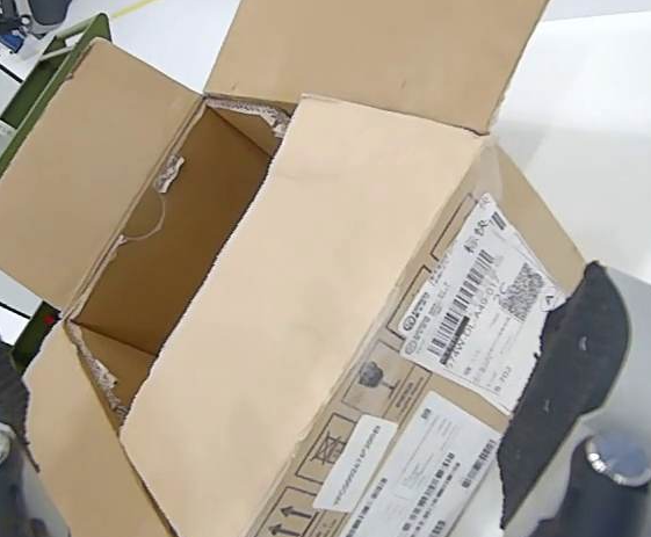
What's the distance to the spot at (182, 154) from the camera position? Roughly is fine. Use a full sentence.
By my estimate, the spot at (182, 154) is 47 cm from the camera.
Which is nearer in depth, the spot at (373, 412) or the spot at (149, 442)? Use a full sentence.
Measured from the camera, the closer of the spot at (373, 412) and the spot at (149, 442) is the spot at (373, 412).
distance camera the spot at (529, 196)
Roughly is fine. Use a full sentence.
The camera's distance to the spot at (529, 196) comes out to 28 cm.
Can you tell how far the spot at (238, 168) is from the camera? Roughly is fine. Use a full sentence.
In camera coordinates, the spot at (238, 168) has a depth of 51 cm.
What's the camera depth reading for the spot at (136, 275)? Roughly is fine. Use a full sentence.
In camera coordinates, the spot at (136, 275) has a depth of 48 cm.
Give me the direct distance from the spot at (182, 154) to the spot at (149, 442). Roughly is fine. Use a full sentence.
From the spot at (182, 154) to the spot at (149, 442) it is 27 cm.
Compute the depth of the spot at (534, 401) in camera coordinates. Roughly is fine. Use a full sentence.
In this image, the depth of the spot at (534, 401) is roughly 9 cm.
